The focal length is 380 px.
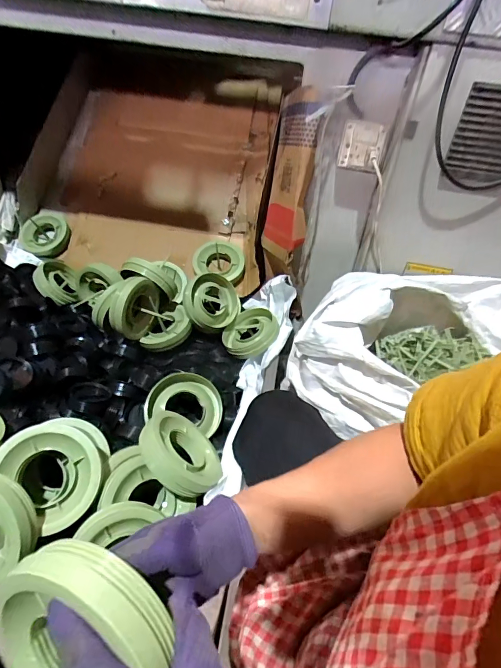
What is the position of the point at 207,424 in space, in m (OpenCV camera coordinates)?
(-0.075, 0.159, 0.672)

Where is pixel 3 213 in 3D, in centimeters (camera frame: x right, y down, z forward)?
(-64.2, -31.2, 99.6)

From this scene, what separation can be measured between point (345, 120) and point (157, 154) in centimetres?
60.4

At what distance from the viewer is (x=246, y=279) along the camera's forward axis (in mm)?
1022

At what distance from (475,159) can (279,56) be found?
1.340 feet

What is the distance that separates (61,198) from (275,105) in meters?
0.72

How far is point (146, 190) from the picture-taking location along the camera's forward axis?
3.917 feet

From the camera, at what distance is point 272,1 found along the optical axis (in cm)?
58.6

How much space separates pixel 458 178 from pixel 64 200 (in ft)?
3.26

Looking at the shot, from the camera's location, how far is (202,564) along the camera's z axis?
29.1 centimetres

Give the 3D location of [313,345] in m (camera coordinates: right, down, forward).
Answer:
(0.110, 0.020, 0.666)

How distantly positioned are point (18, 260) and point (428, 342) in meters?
0.95

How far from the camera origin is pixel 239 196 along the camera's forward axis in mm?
1069

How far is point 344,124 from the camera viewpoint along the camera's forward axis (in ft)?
2.44

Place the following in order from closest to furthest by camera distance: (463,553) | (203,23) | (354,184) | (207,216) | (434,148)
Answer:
(463,553) → (203,23) → (434,148) → (354,184) → (207,216)

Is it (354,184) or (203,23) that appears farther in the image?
(354,184)

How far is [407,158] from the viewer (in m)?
0.75

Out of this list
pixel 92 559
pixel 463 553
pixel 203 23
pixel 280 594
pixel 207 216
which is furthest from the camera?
pixel 207 216

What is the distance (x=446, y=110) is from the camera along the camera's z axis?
663 millimetres

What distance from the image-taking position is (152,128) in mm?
1141

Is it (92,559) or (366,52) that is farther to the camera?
(366,52)

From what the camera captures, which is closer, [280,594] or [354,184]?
[280,594]

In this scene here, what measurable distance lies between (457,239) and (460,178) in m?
0.13
